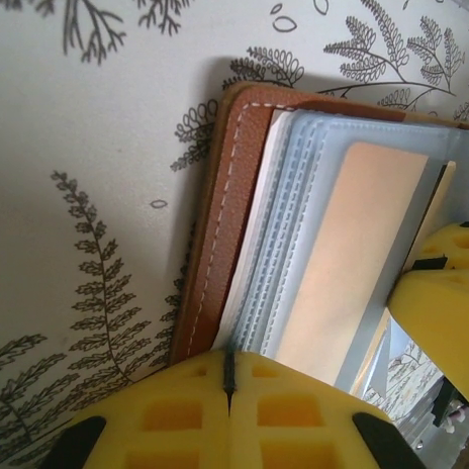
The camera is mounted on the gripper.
The three-part move needed to put the fingertips on the stitched brown cover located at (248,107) is 0 cm right, 6 cm up and 0 cm back.
